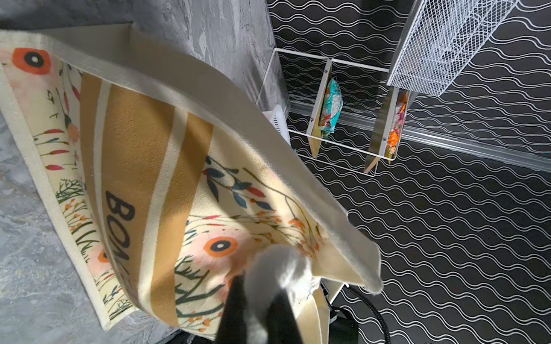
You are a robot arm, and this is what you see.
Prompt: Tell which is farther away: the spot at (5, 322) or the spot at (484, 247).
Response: The spot at (484, 247).

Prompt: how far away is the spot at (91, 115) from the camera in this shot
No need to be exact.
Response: Roughly 15 cm.

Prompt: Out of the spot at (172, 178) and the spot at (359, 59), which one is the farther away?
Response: The spot at (359, 59).

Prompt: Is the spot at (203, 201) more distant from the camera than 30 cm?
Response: No.

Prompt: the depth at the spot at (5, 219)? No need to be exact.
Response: Roughly 21 cm.

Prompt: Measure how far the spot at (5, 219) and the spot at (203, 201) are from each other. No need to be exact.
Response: Roughly 20 cm.

